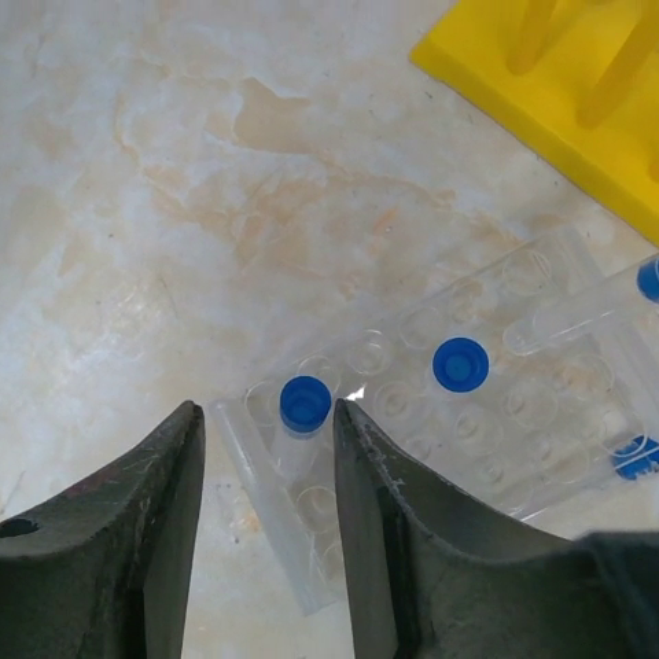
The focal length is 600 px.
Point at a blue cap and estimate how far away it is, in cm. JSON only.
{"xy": [461, 356], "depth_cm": 14.2}
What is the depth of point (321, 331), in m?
0.231
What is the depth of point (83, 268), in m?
0.251
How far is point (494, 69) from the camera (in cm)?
21.9
